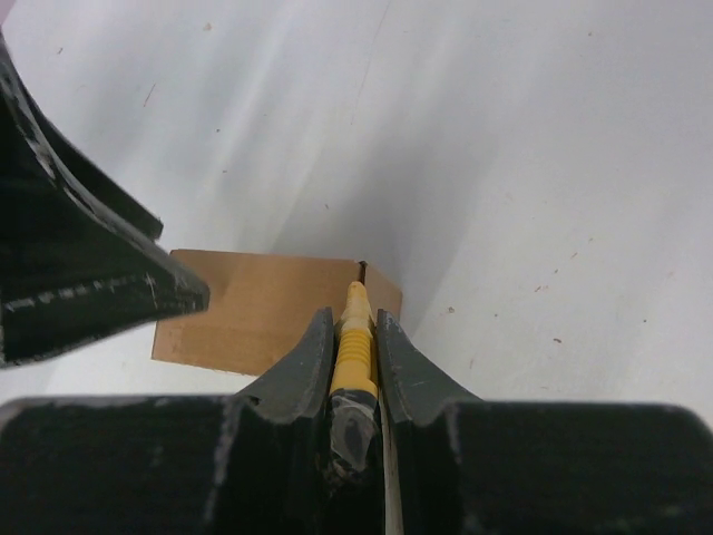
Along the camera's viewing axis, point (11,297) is 14.4 cm out.
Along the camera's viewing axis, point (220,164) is 36.7 cm out.
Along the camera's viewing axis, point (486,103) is 31.4 cm out.
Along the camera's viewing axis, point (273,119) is 36.1 cm out.
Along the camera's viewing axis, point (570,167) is 28.9 cm out.
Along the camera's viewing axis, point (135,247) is 16.6 cm out.
